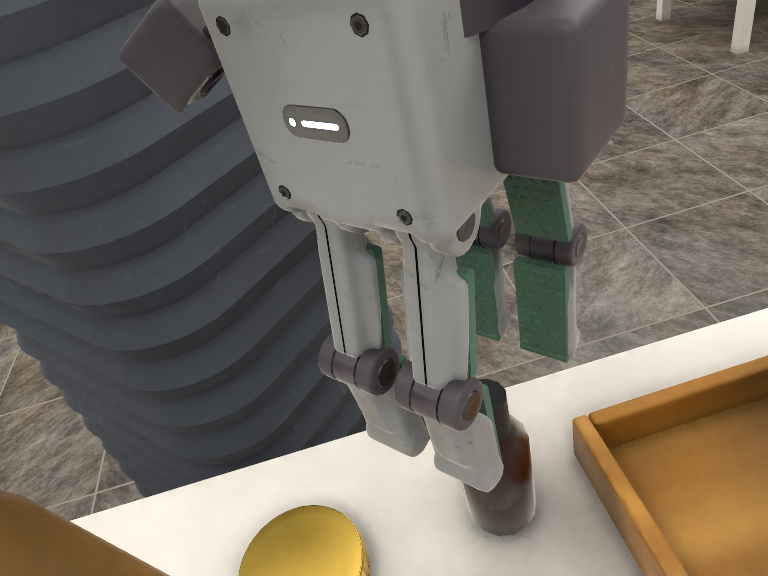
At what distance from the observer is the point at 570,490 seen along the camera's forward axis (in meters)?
0.290

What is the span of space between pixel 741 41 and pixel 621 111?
2989 millimetres

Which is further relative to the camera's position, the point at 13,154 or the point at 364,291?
the point at 13,154

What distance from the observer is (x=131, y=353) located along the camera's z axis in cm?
49.4

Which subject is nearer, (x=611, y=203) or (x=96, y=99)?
(x=96, y=99)

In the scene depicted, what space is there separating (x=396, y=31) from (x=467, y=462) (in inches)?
5.28

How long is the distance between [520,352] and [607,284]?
0.344 metres

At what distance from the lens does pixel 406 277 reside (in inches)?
6.19

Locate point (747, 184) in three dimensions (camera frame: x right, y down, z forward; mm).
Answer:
(1132, -322, 1905)

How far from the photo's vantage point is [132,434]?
672 millimetres

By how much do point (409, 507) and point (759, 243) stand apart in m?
1.743

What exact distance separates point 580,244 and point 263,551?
0.200 metres

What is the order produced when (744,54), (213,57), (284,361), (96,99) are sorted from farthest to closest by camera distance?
(744,54) > (284,361) > (96,99) > (213,57)

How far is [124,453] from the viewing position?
738 millimetres

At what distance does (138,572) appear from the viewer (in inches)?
2.90

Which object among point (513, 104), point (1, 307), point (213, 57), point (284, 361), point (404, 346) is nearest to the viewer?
point (513, 104)

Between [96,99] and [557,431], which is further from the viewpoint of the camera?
[96,99]

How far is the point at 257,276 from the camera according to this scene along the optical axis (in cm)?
52.2

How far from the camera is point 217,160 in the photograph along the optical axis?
46.5cm

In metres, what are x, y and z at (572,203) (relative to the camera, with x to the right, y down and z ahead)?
(0.625, -0.280, 2.029)

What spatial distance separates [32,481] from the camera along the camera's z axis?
5.238 feet

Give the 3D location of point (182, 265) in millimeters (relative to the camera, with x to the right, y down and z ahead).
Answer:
(-152, -17, 461)

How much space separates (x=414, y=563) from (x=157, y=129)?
1.045ft
